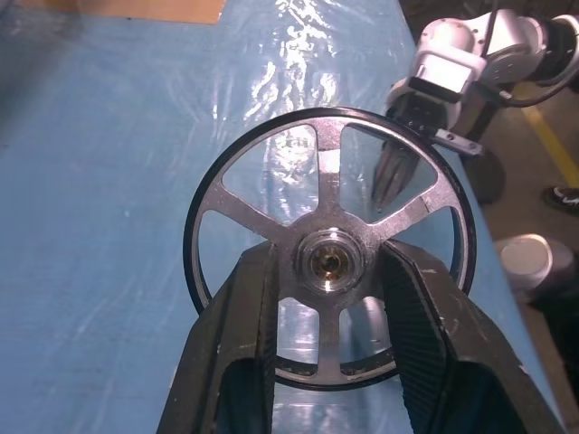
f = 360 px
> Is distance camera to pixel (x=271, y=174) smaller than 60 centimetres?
yes
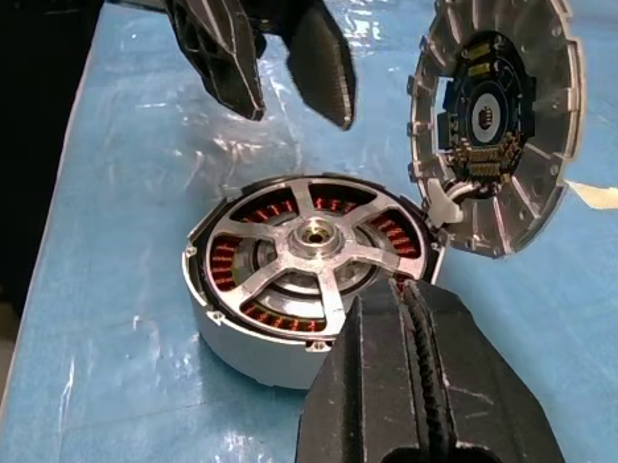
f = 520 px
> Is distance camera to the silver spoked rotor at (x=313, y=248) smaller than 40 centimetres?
yes
